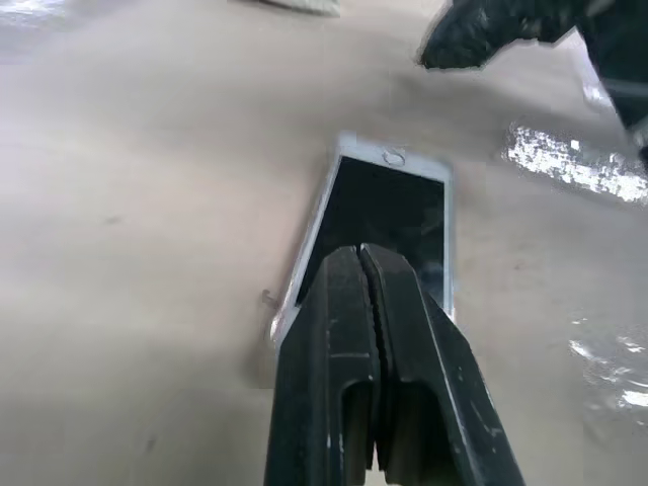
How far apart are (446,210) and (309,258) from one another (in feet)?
0.227

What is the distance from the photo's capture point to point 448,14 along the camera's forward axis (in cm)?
20.2

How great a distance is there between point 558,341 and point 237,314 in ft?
0.379

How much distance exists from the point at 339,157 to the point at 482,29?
0.318 ft

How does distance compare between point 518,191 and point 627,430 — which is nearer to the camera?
point 627,430

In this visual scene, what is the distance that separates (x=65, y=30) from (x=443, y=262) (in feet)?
0.801

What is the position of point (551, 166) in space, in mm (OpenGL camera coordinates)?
(127, 44, -221)

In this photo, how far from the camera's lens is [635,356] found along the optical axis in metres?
0.144

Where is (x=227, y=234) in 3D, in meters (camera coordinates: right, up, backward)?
(-0.038, 0.004, -0.155)

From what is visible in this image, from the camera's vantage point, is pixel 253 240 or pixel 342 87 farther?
pixel 342 87

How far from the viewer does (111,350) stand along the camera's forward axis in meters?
0.114

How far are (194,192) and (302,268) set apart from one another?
0.056 meters

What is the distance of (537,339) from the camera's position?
0.143 m

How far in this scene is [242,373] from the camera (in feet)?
0.393

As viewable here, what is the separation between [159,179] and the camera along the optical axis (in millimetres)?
162

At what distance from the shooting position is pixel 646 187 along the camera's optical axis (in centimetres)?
22.3

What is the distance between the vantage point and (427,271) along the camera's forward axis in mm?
153

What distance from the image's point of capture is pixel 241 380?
11.8 cm

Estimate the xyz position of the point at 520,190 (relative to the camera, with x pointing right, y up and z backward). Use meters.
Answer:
(0.100, 0.027, -0.202)

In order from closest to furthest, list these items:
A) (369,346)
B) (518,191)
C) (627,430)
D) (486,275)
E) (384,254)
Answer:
(369,346) < (384,254) < (627,430) < (486,275) < (518,191)

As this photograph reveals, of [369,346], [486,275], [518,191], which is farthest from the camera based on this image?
[518,191]

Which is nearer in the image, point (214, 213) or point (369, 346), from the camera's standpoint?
point (369, 346)

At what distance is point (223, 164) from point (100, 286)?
2.92 inches
